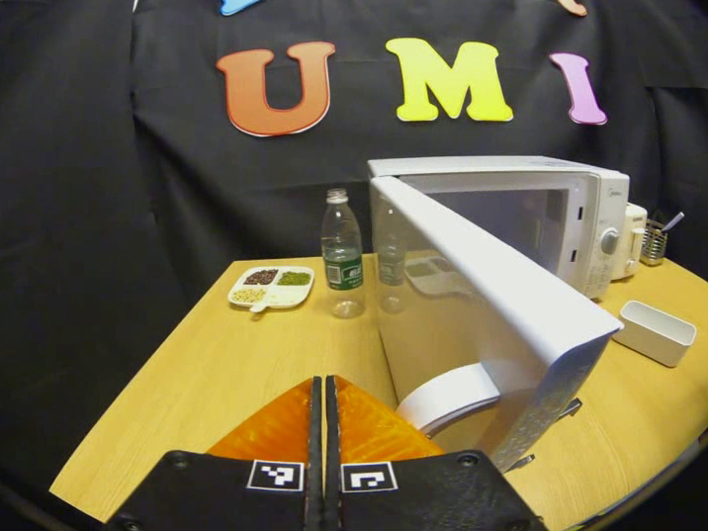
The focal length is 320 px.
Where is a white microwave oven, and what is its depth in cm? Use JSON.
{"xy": [546, 202], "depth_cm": 43.2}
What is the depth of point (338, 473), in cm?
6.4
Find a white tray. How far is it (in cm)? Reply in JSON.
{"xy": [282, 296], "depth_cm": 54.5}
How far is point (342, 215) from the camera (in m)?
0.451
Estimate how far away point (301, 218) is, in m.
0.794
